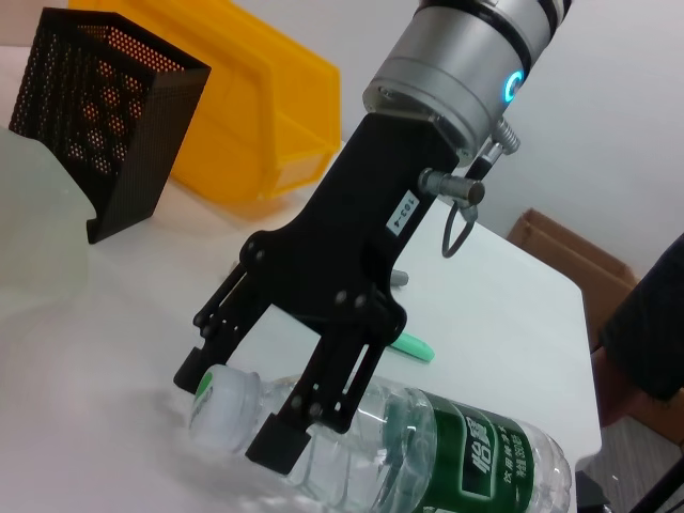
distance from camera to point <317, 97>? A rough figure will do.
58 cm.
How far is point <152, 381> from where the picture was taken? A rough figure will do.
Maybe 31 cm.
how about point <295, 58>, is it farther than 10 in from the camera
yep
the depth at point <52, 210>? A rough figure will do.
About 30 cm from the camera.
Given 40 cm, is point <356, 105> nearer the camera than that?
nope
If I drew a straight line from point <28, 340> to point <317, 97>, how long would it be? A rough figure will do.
Best guess: 36 cm.
